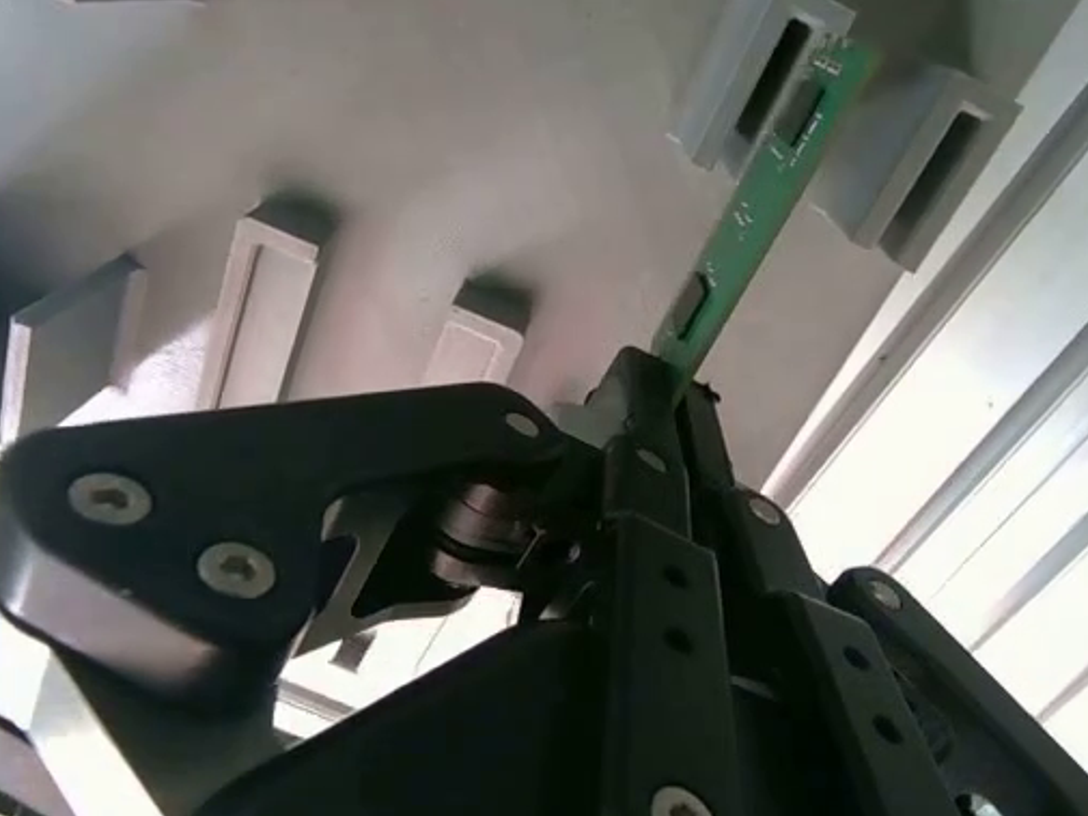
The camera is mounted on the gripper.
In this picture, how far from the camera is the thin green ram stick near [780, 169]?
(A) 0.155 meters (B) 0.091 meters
A
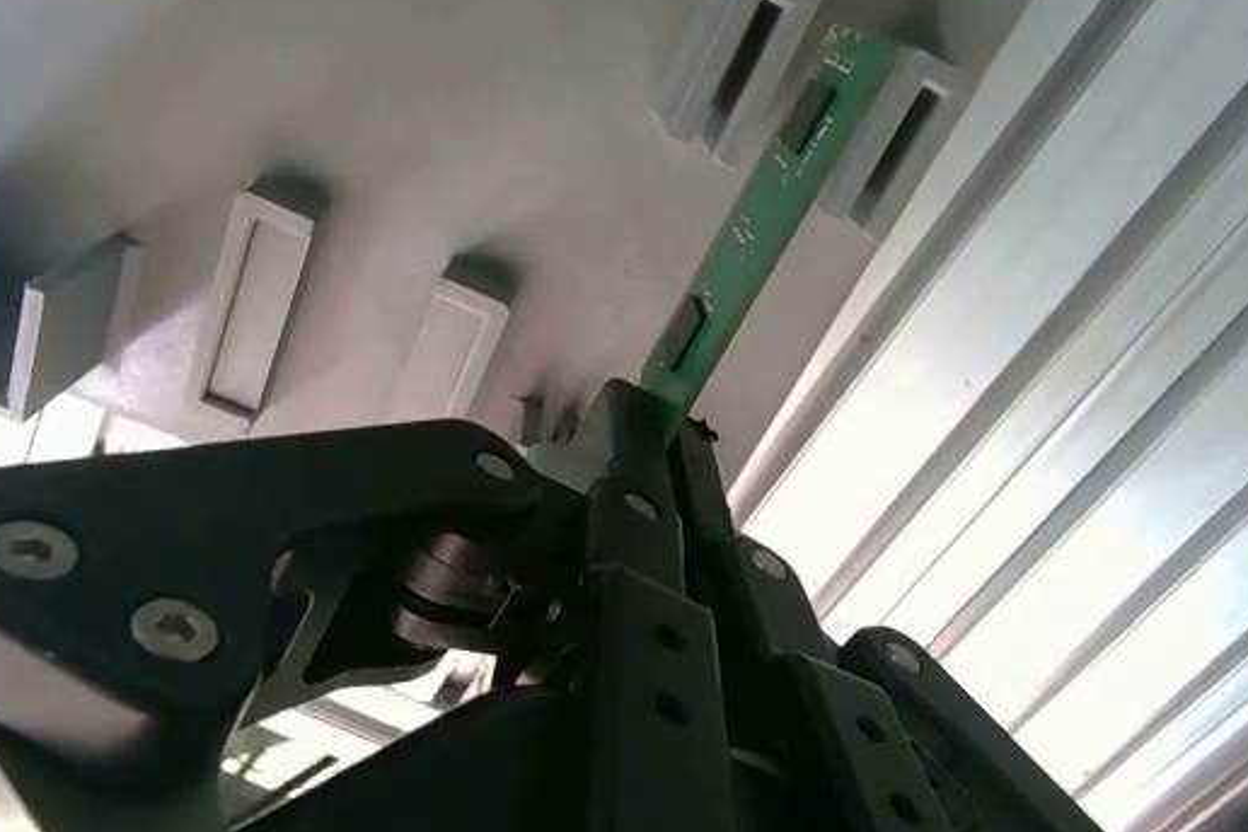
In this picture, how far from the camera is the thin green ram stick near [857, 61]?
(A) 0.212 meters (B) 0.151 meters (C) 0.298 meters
B
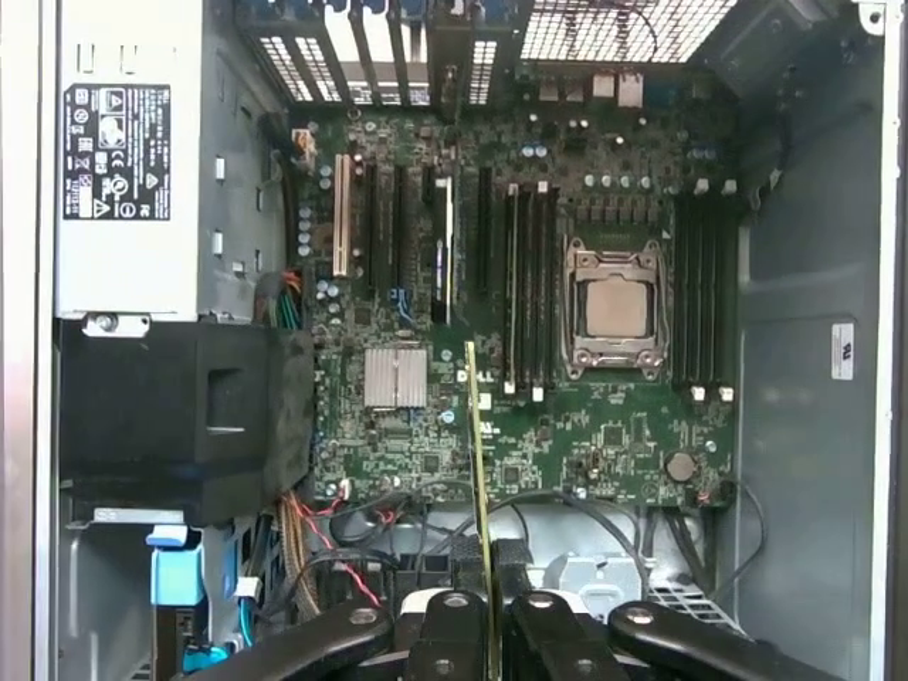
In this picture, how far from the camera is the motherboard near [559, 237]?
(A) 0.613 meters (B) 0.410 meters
B
